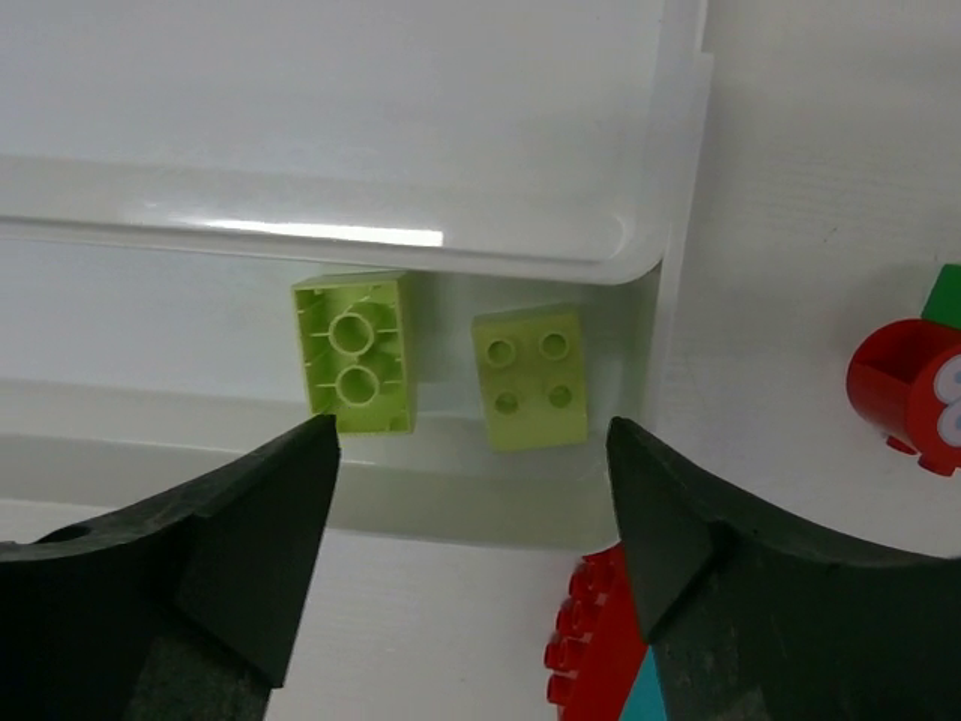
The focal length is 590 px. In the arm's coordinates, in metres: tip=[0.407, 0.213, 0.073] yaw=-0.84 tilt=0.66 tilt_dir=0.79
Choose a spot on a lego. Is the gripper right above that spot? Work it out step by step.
Lego: at (352, 319)
Spot straight below the gripper: (479, 396)
Offset right in the image ≈ -0.037 m
Offset up in the image ≈ 0.024 m
Image right, in the arm's axes = (cos(yaw), sin(yaw)) = (cos(-0.84), sin(-0.84)) = (0.667, -0.745)
Image up, in the arm's axes = (-sin(yaw), cos(yaw)) = (0.745, 0.667)
Move = offset right * image right + offset up * image up = -0.037 * (0.667, -0.745) + 0.024 * (0.745, 0.667) = (-0.007, 0.044) m
New position = tip + move = (0.407, 0.213) + (-0.007, 0.044) = (0.400, 0.257) m
Distance to move = sqrt((-0.007)^2 + 0.044^2) = 0.045 m
Lined up (within 0.02 m)? 0.045 >= 0.02, so no
